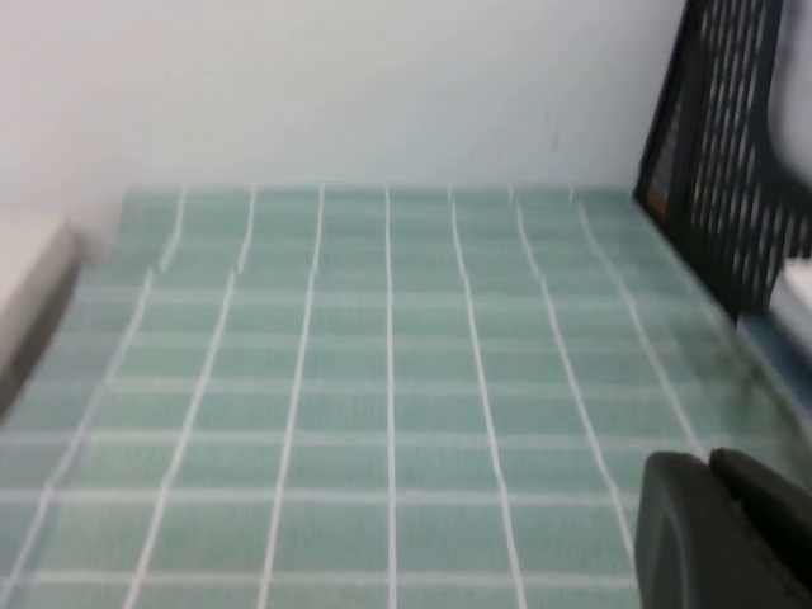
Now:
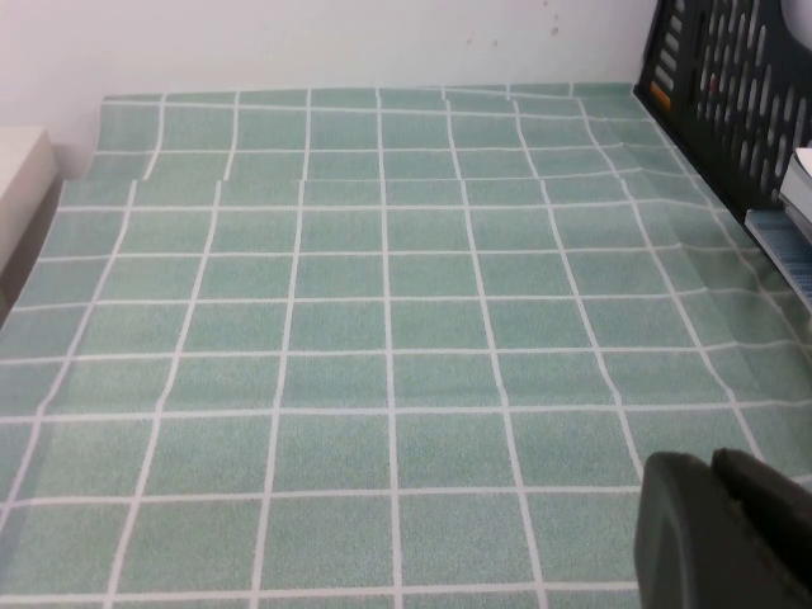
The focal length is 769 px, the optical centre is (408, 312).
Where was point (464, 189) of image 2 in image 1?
[468, 286]
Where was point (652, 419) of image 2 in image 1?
hidden
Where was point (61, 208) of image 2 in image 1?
[79, 293]
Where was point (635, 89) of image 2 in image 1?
[632, 197]
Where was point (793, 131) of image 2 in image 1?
[782, 243]
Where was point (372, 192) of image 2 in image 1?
[379, 285]
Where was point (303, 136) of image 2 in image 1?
[315, 230]
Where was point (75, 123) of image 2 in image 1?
[97, 212]
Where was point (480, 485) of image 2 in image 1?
[478, 576]
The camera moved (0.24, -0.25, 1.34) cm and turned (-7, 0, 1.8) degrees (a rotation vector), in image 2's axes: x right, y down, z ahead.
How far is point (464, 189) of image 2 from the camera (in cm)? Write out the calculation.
In image 1: (468, 286)
Lens distortion: small
Corrected for the turn = (468, 286) rotated by (7, 0, -1.8) degrees = (466, 189)
Shift in x = 466 − 464 = 2 px, too small to triangulate
Depth ≈ 49.6 cm
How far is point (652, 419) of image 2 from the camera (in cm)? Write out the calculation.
In image 1: hidden, so can't triangulate
Depth ≈ 34.1 cm
